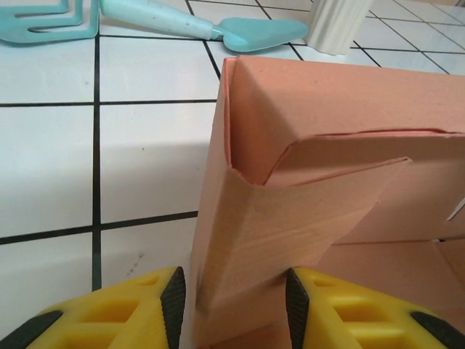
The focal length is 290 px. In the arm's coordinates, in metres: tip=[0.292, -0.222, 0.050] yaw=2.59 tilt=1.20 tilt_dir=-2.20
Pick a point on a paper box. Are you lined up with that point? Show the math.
Paper box: at (330, 154)
Spot straight below the gripper: (235, 280)
Error right in the picture ≈ 0.007 m
Error up in the picture ≈ 0.004 m
Picture right, in the arm's axes = (cos(yaw), sin(yaw)) = (cos(2.59), sin(2.59)) = (-0.852, 0.524)
Picture up, in the arm's axes = (-sin(yaw), cos(yaw)) = (-0.524, -0.852)
Move = error right * picture right + error up * picture up = 0.007 * (-0.852, 0.524) + 0.004 * (-0.524, -0.852) = (-0.008, 0.000) m
Target = tip + move = (0.292, -0.222) + (-0.008, 0.000) = (0.284, -0.222) m
Distance to move = sqrt((-0.008)^2 + 0.000^2) = 0.008 m
Lined up (within 0.02 m)? 0.008 < 0.02, so yes
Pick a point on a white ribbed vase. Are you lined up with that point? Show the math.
White ribbed vase: at (335, 21)
Spot straight below the gripper: (235, 280)
Error right in the picture ≈ 0.106 m
Error up in the picture ≈ 0.279 m
Picture right, in the arm's axes = (cos(yaw), sin(yaw)) = (cos(2.59), sin(2.59)) = (-0.852, 0.524)
Picture up, in the arm's axes = (-sin(yaw), cos(yaw)) = (-0.524, -0.852)
Move = error right * picture right + error up * picture up = 0.106 * (-0.852, 0.524) + 0.279 * (-0.524, -0.852) = (-0.237, -0.182) m
Target = tip + move = (0.292, -0.222) + (-0.237, -0.182) = (0.055, -0.404) m
Distance to move = sqrt((-0.237)^2 + (-0.182)^2) = 0.299 m
Lined up (within 0.02 m)? 0.299 >= 0.02, so no
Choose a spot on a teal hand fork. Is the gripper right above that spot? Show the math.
Teal hand fork: at (19, 25)
Spot straight below the gripper: (235, 280)
Error right in the picture ≈ -0.174 m
Error up in the picture ≈ 0.212 m
Picture right, in the arm's axes = (cos(yaw), sin(yaw)) = (cos(2.59), sin(2.59)) = (-0.852, 0.524)
Picture up, in the arm's axes = (-sin(yaw), cos(yaw)) = (-0.524, -0.852)
Move = error right * picture right + error up * picture up = -0.174 * (-0.852, 0.524) + 0.212 * (-0.524, -0.852) = (0.037, -0.272) m
Target = tip + move = (0.292, -0.222) + (0.037, -0.272) = (0.329, -0.494) m
Distance to move = sqrt(0.037^2 + (-0.272)^2) = 0.275 m
Lined up (within 0.02 m)? 0.275 >= 0.02, so no
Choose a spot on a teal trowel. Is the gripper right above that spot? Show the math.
Teal trowel: at (243, 34)
Spot straight below the gripper: (235, 280)
Error right in the picture ≈ 0.015 m
Error up in the picture ≈ 0.271 m
Picture right, in the arm's axes = (cos(yaw), sin(yaw)) = (cos(2.59), sin(2.59)) = (-0.852, 0.524)
Picture up, in the arm's axes = (-sin(yaw), cos(yaw)) = (-0.524, -0.852)
Move = error right * picture right + error up * picture up = 0.015 * (-0.852, 0.524) + 0.271 * (-0.524, -0.852) = (-0.155, -0.223) m
Target = tip + move = (0.292, -0.222) + (-0.155, -0.223) = (0.137, -0.445) m
Distance to move = sqrt((-0.155)^2 + (-0.223)^2) = 0.272 m
Lined up (within 0.02 m)? 0.272 >= 0.02, so no
